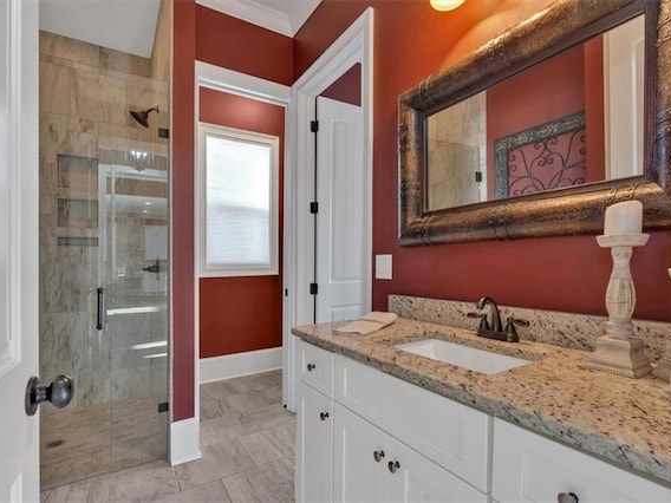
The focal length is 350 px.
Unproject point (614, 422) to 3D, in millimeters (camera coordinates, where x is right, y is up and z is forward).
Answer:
(460, -281, 573)

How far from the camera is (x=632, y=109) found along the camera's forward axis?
0.95 meters

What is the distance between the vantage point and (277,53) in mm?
2728

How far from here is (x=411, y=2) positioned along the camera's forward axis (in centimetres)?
165

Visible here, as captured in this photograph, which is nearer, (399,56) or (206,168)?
(399,56)

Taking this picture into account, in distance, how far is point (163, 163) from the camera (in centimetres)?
221

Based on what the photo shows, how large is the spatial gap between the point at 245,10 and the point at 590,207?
2.66 metres

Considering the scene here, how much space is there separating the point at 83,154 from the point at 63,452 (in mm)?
1819

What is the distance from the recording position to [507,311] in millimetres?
1217

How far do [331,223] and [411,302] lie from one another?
126cm

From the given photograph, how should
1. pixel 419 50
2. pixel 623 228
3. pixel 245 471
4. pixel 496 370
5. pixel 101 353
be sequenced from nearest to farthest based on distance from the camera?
pixel 623 228, pixel 496 370, pixel 419 50, pixel 245 471, pixel 101 353

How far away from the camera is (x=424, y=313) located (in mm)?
1524

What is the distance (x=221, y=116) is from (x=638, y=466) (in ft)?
11.8

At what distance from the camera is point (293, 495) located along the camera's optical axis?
1.76 meters

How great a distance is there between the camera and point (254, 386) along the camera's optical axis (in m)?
3.18

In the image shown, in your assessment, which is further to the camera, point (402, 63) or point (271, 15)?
point (271, 15)

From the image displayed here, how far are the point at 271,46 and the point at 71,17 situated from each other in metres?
1.35

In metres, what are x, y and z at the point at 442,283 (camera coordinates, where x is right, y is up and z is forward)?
(0.46, -0.14, 1.50)

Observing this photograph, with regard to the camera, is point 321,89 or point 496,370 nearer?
point 496,370

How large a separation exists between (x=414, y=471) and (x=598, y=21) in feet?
4.45

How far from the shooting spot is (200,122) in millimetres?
3228

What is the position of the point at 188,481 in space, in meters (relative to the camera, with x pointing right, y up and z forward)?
(-0.79, -1.23, 1.86)

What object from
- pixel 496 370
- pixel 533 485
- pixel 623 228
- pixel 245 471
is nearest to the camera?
pixel 533 485
